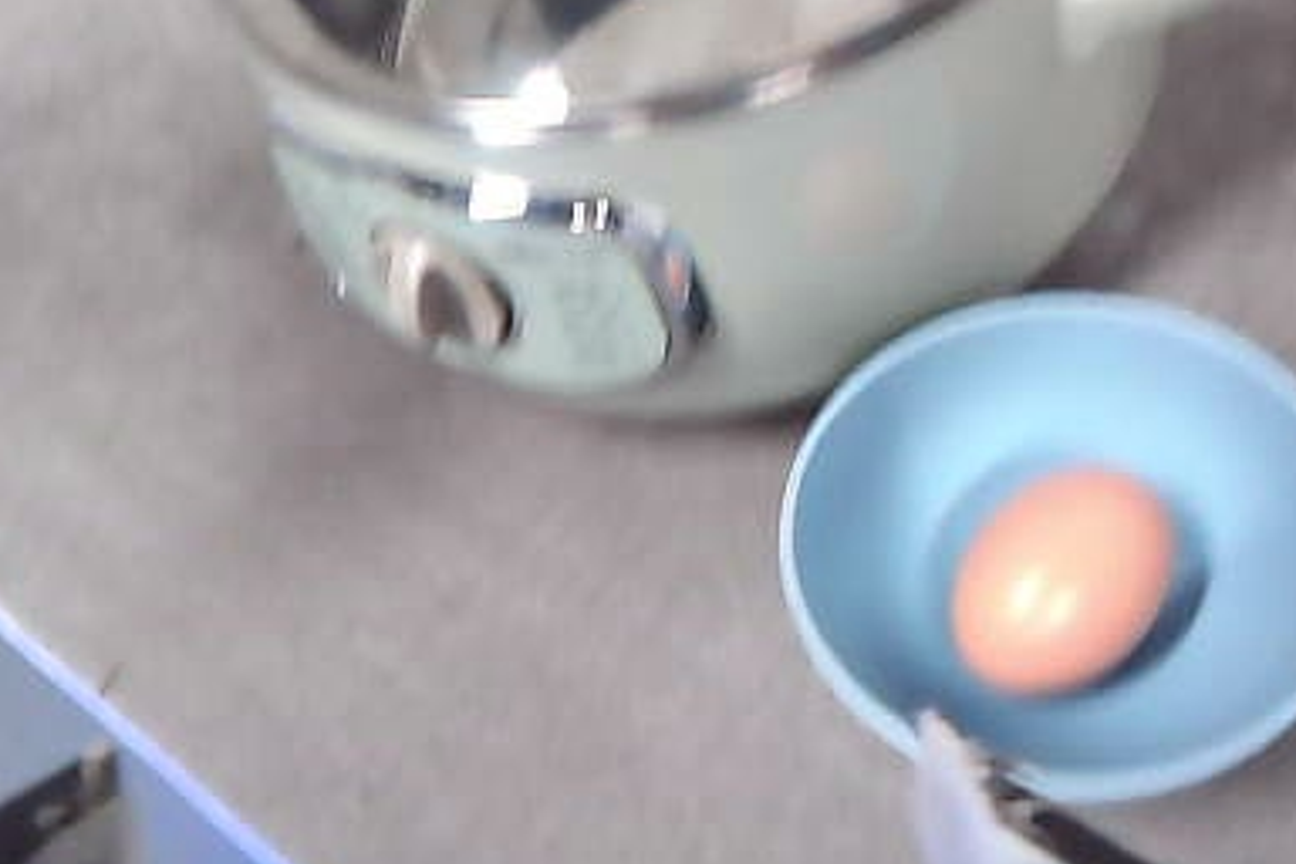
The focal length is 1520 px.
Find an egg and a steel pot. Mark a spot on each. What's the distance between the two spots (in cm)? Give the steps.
Egg: at (1061, 585), depth: about 34.3 cm
Steel pot: at (700, 35), depth: about 48.7 cm
Difference in the image plane: about 18.0 cm
Depth difference = 48.7 - 34.3 = 14.4 cm
Straight-line distance = sqrt(difference in the image plane^2 + depth difference^2) = sqrt(18.0^2 + 14.4^2) = 23.1 cm
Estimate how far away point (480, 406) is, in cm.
45.8
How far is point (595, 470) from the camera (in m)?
0.437
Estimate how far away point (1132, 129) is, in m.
0.389
